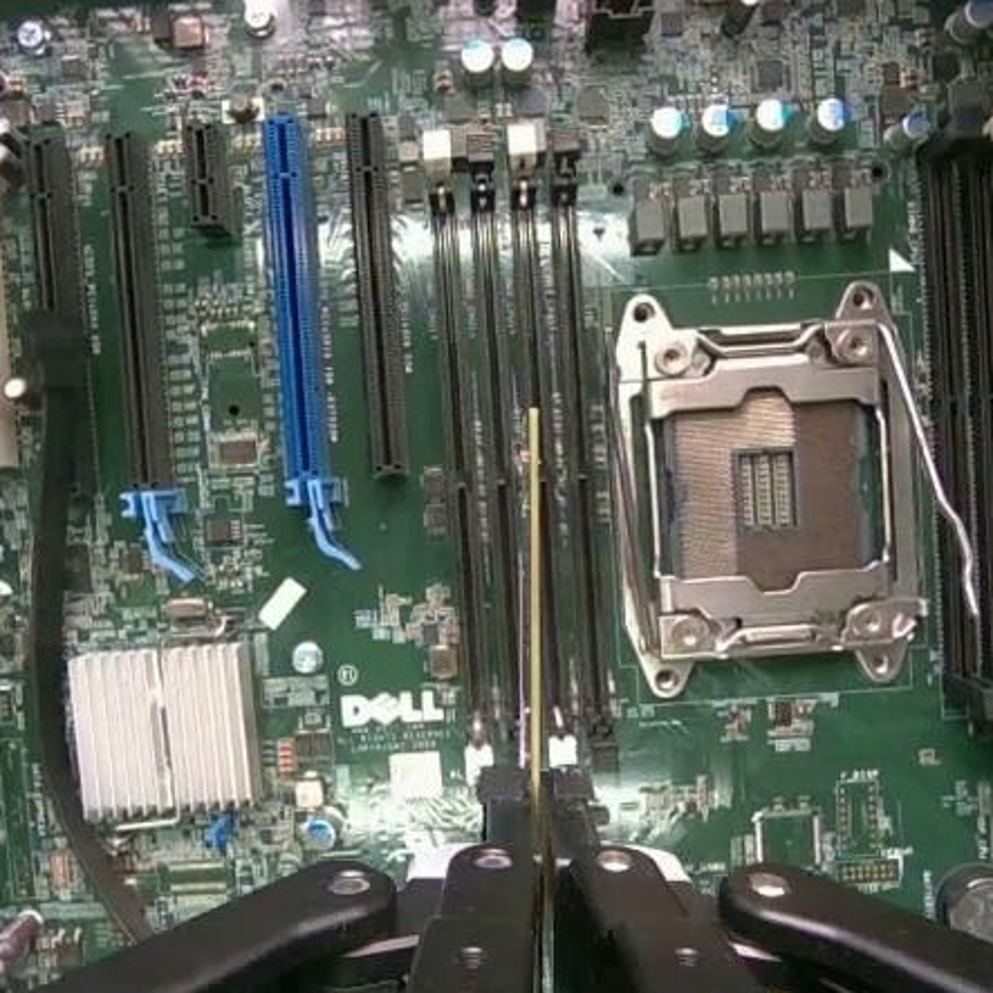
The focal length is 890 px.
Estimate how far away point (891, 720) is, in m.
0.231
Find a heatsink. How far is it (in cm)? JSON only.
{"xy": [166, 731], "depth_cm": 22.6}
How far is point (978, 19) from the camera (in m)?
0.216
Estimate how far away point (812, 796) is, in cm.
23.2
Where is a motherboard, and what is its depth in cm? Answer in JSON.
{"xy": [518, 317], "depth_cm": 22.6}
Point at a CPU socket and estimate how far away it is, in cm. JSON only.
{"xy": [763, 485], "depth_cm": 22.6}
